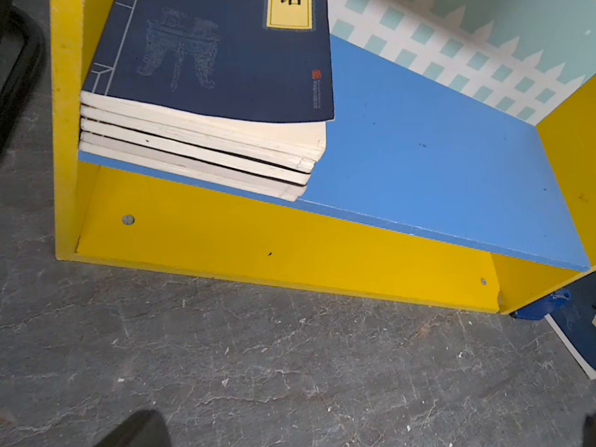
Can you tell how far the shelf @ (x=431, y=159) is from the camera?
39.5 centimetres
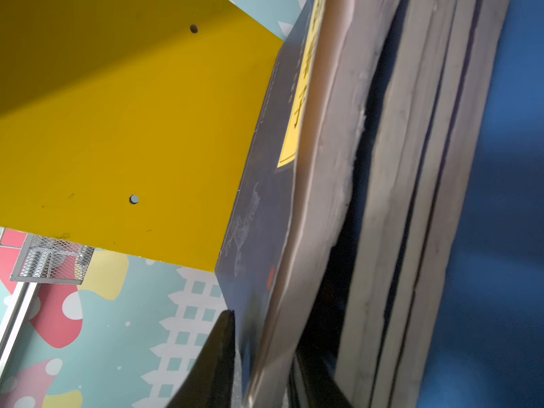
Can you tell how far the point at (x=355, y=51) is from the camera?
7.3 centimetres
